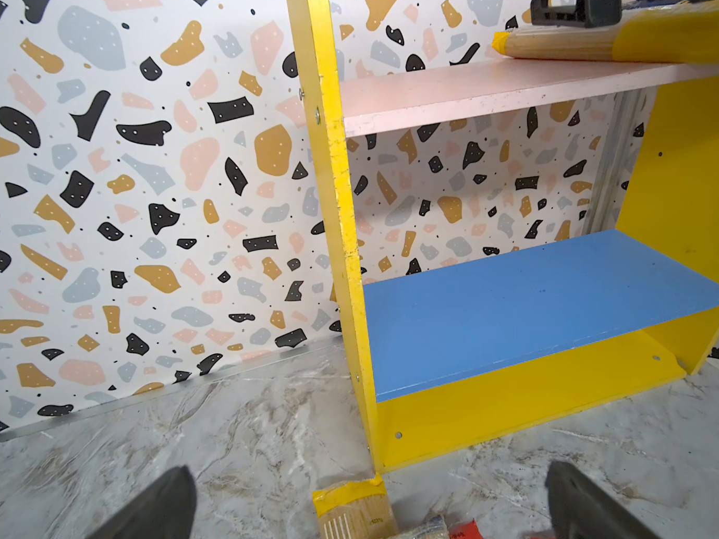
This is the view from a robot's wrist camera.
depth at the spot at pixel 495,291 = 0.492 m.
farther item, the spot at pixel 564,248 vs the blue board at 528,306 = The spot at pixel 564,248.
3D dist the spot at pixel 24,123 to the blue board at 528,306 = 0.648 m.
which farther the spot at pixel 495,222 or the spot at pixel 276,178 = The spot at pixel 495,222.
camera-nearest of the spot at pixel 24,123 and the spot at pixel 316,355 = The spot at pixel 24,123.
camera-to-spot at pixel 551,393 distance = 0.500 m.
